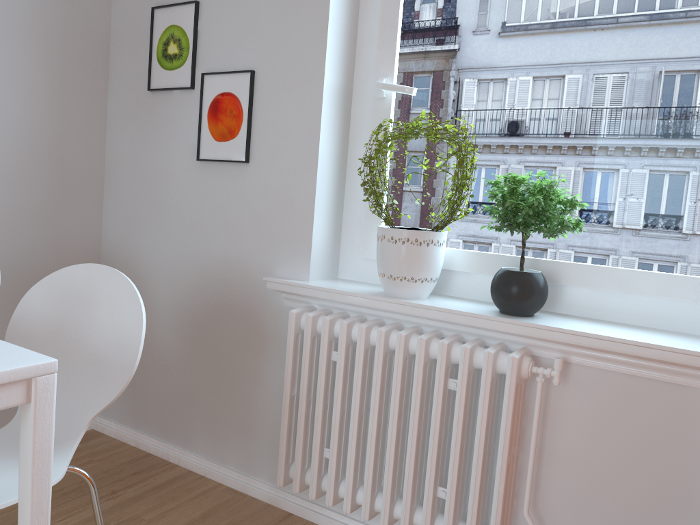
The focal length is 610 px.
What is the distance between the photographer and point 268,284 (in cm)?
206

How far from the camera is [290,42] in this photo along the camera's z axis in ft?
6.70

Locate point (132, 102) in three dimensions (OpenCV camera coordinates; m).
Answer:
(-0.81, -0.63, 2.48)

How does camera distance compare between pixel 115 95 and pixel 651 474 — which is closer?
pixel 651 474

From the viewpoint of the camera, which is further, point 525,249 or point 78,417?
point 525,249

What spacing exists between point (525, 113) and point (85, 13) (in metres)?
1.77

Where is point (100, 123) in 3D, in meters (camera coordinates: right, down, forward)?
(-0.97, -0.56, 2.55)

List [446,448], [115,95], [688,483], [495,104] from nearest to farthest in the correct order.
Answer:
[688,483], [446,448], [495,104], [115,95]

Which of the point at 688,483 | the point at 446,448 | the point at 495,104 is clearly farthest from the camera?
the point at 495,104

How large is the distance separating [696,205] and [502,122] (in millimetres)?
574

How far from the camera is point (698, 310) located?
5.22ft

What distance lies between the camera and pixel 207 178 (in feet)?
7.45

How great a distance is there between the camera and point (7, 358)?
1.03 meters

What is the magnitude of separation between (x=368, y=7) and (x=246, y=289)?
42.3 inches

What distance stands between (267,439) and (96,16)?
71.6 inches

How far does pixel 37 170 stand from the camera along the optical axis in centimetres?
234

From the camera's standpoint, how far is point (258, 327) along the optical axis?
216 centimetres

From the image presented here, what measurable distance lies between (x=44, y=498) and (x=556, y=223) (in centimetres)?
138

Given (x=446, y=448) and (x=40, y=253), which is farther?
(x=40, y=253)

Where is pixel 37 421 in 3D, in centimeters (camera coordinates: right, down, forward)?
(-50, 28, 103)

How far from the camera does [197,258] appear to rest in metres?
2.31

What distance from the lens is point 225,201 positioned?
2.23m

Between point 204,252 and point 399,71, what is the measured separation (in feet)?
3.17
